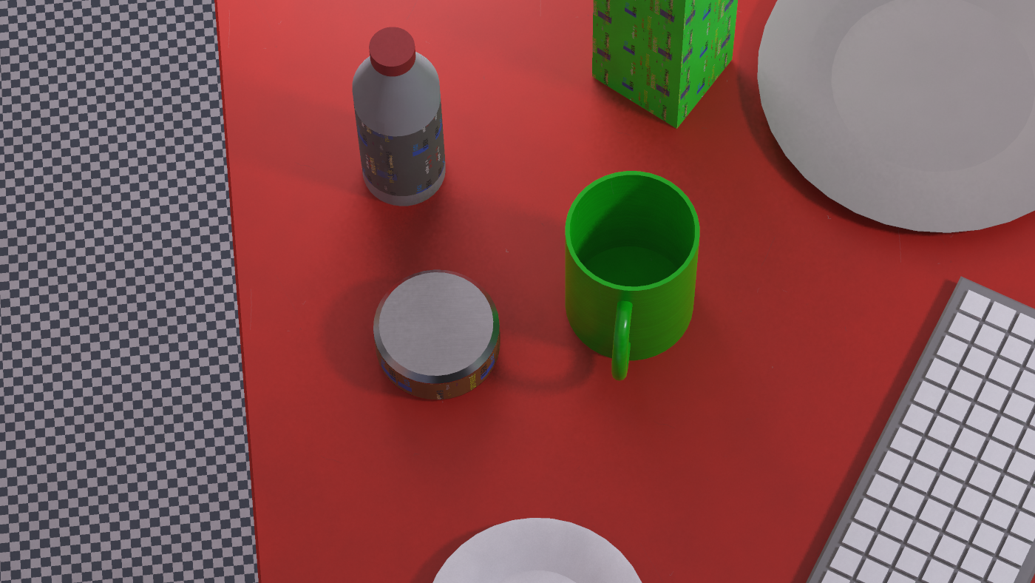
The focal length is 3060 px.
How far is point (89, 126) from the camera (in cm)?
316.0
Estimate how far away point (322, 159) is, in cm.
215.6
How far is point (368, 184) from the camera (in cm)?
213.7
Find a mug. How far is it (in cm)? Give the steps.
Position in the image: (630, 251)
Edge pixels: (565, 275), (696, 275)
Apparent size = 696 − 565 = 131 px
True size ≈ 8.6 cm
Distance from the camera = focal length × true size ÷ apparent size = 3060 × 8.6 ÷ 131 = 200.9 cm
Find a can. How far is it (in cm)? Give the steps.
Position in the image: (437, 334)
Edge pixels: (429, 270), (445, 399)
Apparent size = √((445 − 429)² + (399 − 270)²) = 130 px
True size ≈ 8.9 cm
Distance from the camera = focal length × true size ÷ apparent size = 3060 × 8.9 ÷ 130 = 209.5 cm
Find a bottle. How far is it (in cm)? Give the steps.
Position in the image: (399, 120)
Edge pixels: (355, 121), (441, 111)
Apparent size = √((441 − 355)² + (121 − 111)²) = 87 px
True size ≈ 5.8 cm
Distance from the camera = focal length × true size ÷ apparent size = 3060 × 5.8 ÷ 87 = 204.0 cm
